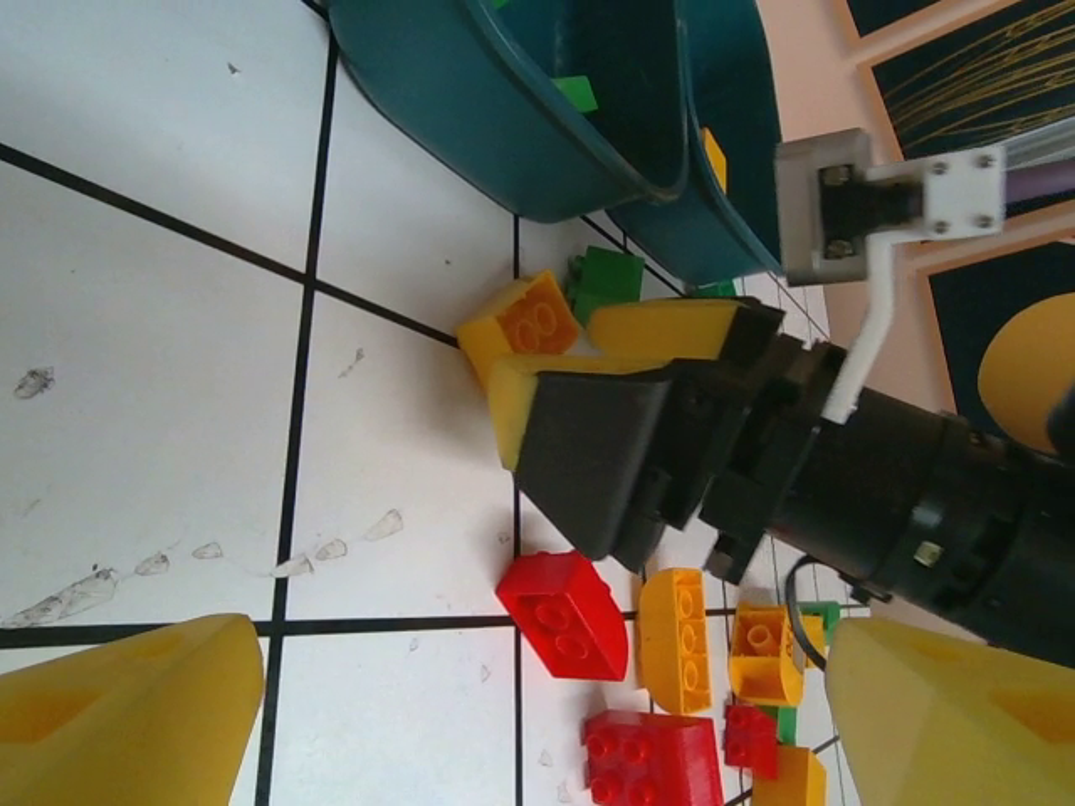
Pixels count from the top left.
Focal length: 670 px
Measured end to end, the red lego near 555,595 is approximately 54 mm.
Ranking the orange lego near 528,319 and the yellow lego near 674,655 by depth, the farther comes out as the yellow lego.
